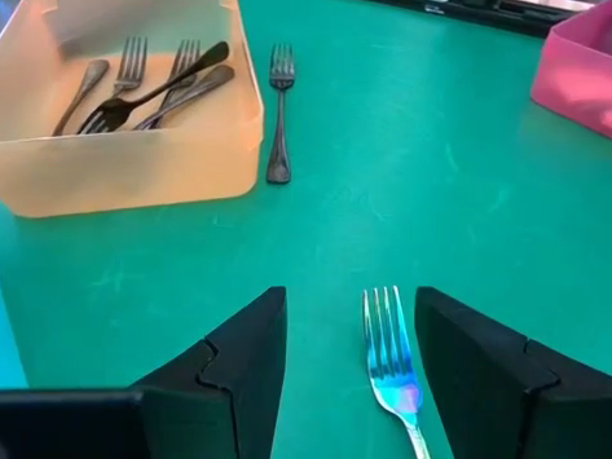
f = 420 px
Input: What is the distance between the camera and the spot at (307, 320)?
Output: 24.5 cm
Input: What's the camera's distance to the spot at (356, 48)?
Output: 48.6 cm
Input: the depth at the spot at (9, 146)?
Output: 23.4 cm
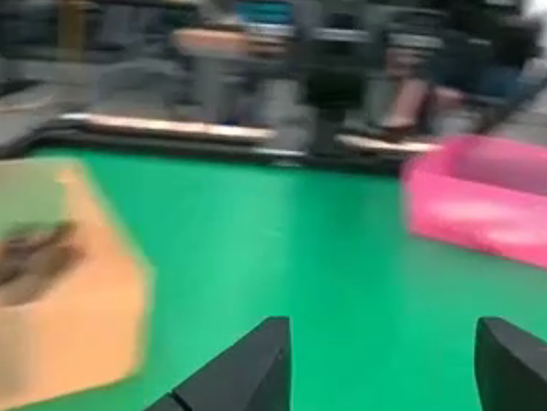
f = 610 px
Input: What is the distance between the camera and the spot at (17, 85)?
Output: 463.1 cm
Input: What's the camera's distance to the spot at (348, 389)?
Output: 36.4 cm
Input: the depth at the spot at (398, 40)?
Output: 57.4 cm
